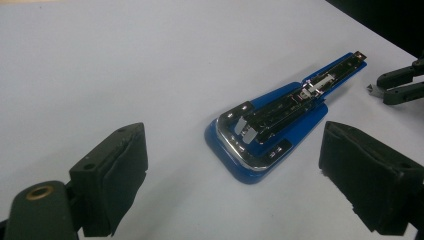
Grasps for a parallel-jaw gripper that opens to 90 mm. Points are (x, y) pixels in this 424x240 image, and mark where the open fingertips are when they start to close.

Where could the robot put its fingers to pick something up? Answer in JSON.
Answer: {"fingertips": [[275, 81], [327, 131]]}

